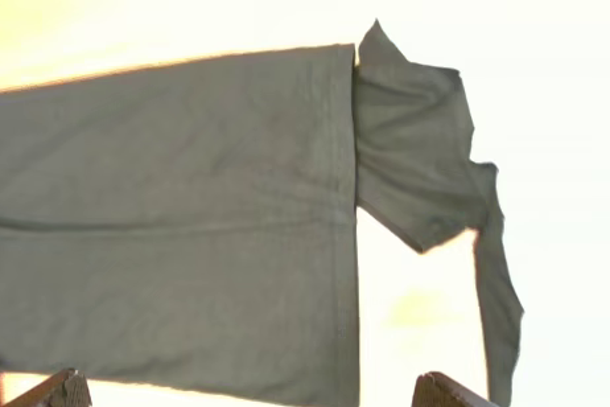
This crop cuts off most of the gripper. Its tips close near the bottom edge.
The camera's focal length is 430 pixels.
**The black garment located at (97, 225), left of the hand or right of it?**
left

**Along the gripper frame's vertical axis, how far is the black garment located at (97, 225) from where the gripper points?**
down: 104mm

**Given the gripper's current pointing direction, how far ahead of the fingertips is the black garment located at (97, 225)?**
337mm

